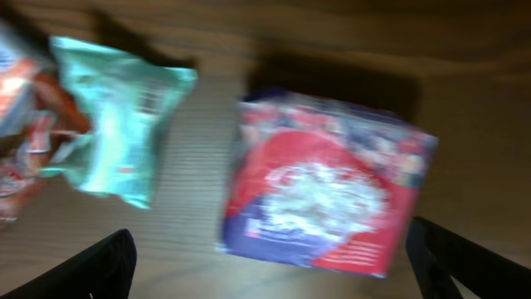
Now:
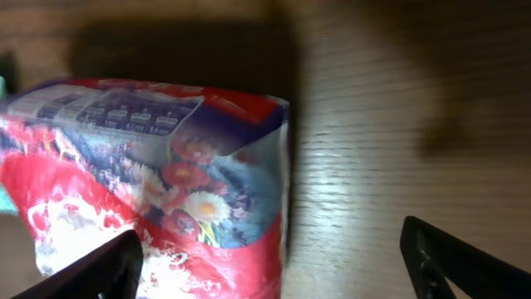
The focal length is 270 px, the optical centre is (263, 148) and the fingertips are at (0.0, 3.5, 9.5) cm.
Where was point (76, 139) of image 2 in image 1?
[348, 124]
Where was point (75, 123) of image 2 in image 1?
[348, 115]
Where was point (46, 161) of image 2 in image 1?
[315, 136]
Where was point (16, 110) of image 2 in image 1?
[299, 104]
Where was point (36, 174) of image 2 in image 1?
[296, 146]
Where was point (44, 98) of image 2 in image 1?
[306, 99]
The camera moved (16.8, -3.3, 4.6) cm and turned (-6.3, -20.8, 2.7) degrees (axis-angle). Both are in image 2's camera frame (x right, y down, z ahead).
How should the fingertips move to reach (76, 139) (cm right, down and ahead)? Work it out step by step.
In image 1: (348, 124)
Lens distortion: small
Corrected for the turn = (348, 124) rotated by (6.3, 20.8, -2.7) degrees = (477, 77)
Shift in x = 477 − 76 = 401 px
Pixels from centre = 477 − 263 = 214 px
Depth = (focal length × move right − pixels from centre × move ahead) / shift = (270 × 16.8 − 214 × 4.6) / 401 = (4536 − 984.4) / 401 = 3551.6 / 401 = 8.9 cm
Right of the camera = (x − centre x) × depth / focal length = (76 − 263) × 8.9 / 270 = -6.2 cm
Down from the camera = (y − centre y) × depth / focal length = (139 − 148) × 8.9 / 270 = -0.3 cm
From the fingertips = (right, down, depth) − fingertips = (-6.2, -0.3, 8.9) − (0.0, 3.5, 9.5) = (-6.2, -3.8, -0.6) cm
Between the fingers? no
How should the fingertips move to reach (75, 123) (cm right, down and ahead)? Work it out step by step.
In image 1: (348, 115)
Lens distortion: small
Corrected for the turn = (348, 115) rotated by (6.3, 20.8, -2.7) degrees = (477, 66)
Shift in x = 477 − 75 = 402 px
Pixels from centre = 477 − 263 = 214 px
Depth = (focal length × move right − pixels from centre × move ahead) / shift = (270 × 16.8 − 214 × 4.6) / 402 = (4536 − 984.4) / 402 = 3551.6 / 402 = 8.8 cm
Right of the camera = (x − centre x) × depth / focal length = (75 − 263) × 8.8 / 270 = -6.1 cm
Down from the camera = (y − centre y) × depth / focal length = (123 − 148) × 8.8 / 270 = -0.8 cm
From the fingertips = (right, down, depth) − fingertips = (-6.1, -0.8, 8.8) − (0.0, 3.5, 9.5) = (-6.1, -4.3, -0.7) cm
Between the fingers? no
